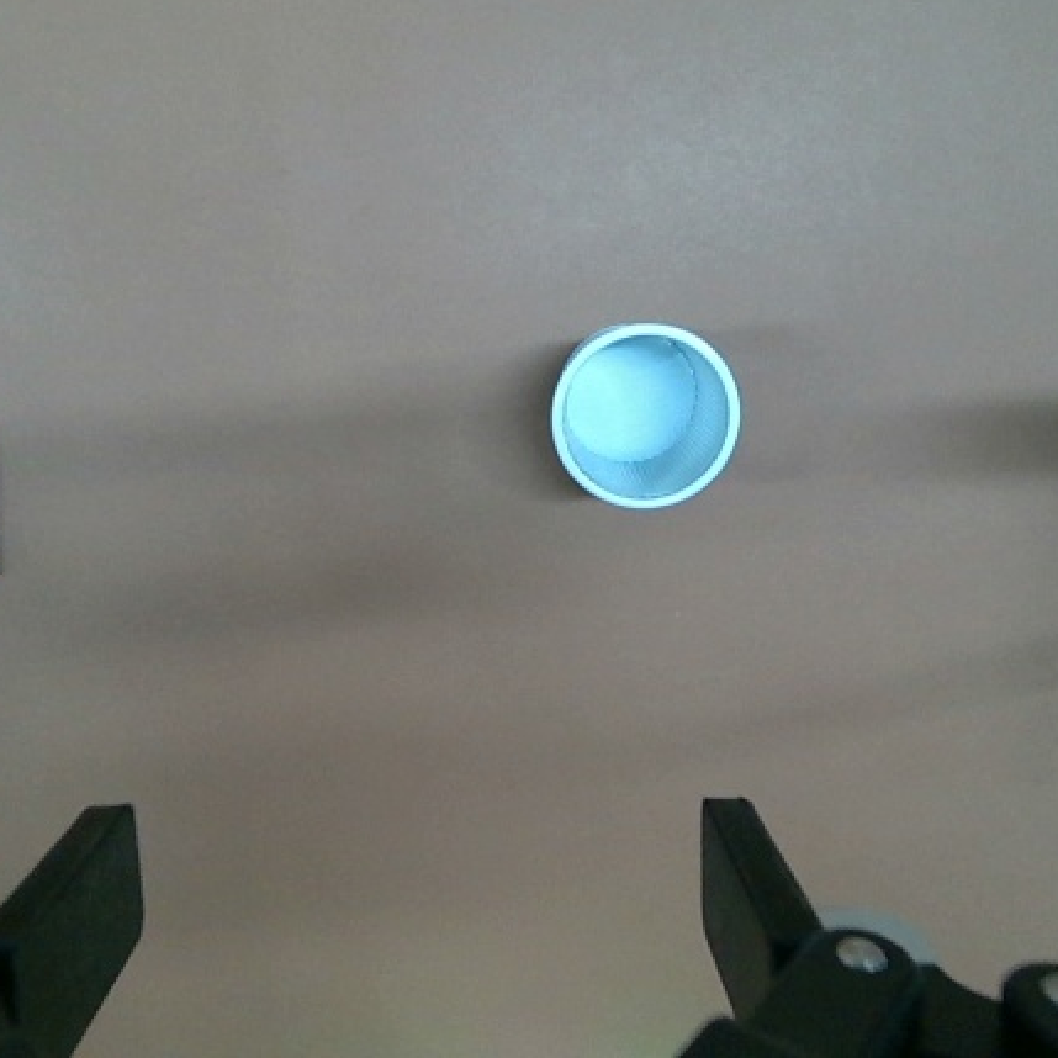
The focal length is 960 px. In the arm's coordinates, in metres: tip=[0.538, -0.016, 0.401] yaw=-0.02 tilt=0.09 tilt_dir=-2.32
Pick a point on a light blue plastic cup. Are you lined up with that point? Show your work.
Light blue plastic cup: pixel (644, 415)
Going straight down, the gripper lands at: (501, 444)
Error right in the image ≈ 0.083 m
Error up in the image ≈ 0.018 m
Image right, in the arm's axes = (cos(yaw), sin(yaw)) = (cos(-0.02), sin(-0.02)) = (1.000, -0.020)
Image up, in the arm's axes = (-sin(yaw), cos(yaw)) = (0.020, 1.000)
Move = error right × image right + error up × image up = 0.083 × (1.000, -0.020) + 0.018 × (0.020, 1.000) = (0.083, 0.016) m
Goal = tip + move = (0.538, -0.016) + (0.083, 0.016) = (0.621, 0.000) m
Length of the move = √(0.083² + 0.016²) = 0.085 m
Lined up (within 0.02 m)? 0.085 ≥ 0.02, so no
